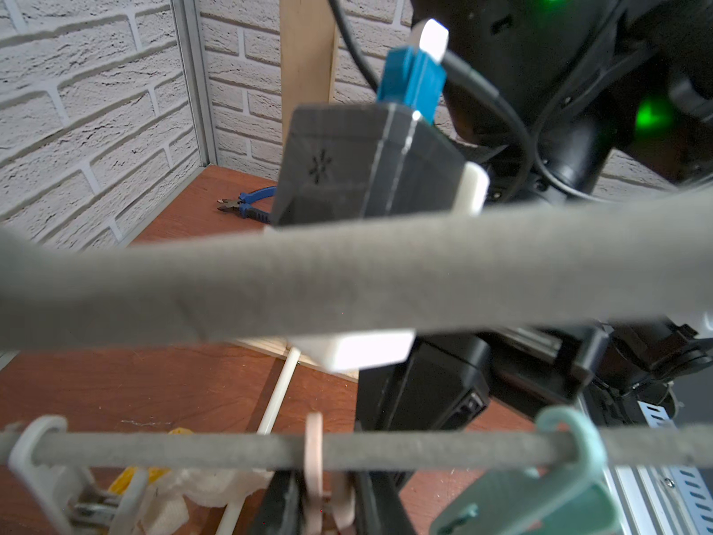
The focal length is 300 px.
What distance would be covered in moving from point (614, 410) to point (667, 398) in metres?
0.106

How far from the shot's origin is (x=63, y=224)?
0.378 m

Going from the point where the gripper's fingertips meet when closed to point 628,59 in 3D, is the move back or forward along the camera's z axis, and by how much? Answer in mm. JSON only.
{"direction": "forward", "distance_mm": 39}

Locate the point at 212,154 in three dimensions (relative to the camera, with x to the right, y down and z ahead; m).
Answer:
(-0.335, -0.243, 0.671)

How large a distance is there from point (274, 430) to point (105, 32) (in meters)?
0.533

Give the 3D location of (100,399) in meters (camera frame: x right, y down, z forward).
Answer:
(-0.289, 0.139, 0.310)

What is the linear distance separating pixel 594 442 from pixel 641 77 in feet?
0.478

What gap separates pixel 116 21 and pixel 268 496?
58.4cm

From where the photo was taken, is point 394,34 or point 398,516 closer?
point 398,516

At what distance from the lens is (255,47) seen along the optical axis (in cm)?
54.8

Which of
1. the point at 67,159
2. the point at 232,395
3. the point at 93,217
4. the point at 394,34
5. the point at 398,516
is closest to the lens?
the point at 398,516

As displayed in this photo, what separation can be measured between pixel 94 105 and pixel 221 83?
26.2 centimetres

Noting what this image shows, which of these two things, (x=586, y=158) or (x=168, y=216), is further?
(x=168, y=216)

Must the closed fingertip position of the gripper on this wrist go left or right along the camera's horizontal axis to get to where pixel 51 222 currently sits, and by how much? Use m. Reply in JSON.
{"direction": "left", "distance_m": 0.394}

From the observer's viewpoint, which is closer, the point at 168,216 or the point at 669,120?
the point at 669,120

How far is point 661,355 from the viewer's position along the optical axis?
14.93 inches

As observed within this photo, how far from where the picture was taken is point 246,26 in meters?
0.529

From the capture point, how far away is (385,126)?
65 millimetres

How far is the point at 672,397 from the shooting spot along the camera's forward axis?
1.544ft

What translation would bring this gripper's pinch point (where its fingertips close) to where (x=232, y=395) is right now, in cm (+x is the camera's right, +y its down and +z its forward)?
(-14.1, 9.0, 25.0)

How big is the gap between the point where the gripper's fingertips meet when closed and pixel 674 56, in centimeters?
18.4

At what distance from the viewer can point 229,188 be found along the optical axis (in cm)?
59.7

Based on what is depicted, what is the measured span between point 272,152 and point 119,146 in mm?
298

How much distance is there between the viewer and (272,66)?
566 millimetres

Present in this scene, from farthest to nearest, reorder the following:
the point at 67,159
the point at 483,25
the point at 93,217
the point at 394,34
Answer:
the point at 394,34, the point at 93,217, the point at 67,159, the point at 483,25

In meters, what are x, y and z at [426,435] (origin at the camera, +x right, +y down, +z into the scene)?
(0.016, 0.038, 0.073)

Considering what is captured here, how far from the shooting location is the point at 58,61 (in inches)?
13.29
